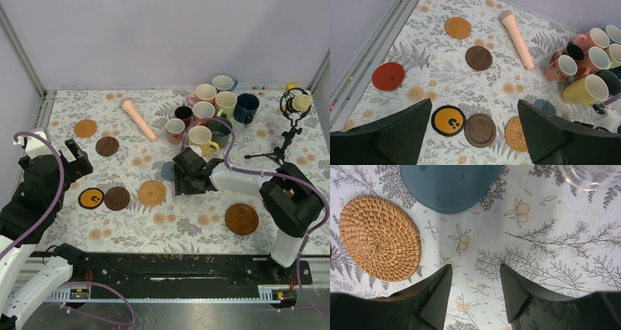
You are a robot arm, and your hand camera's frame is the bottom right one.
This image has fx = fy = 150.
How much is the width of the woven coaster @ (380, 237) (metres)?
0.098 metres.
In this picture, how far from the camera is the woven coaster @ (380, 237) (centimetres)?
15.9 centimetres.
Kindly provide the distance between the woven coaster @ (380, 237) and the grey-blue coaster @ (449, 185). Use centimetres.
9.6 centimetres.
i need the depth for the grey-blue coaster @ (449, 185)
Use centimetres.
13.0 centimetres.
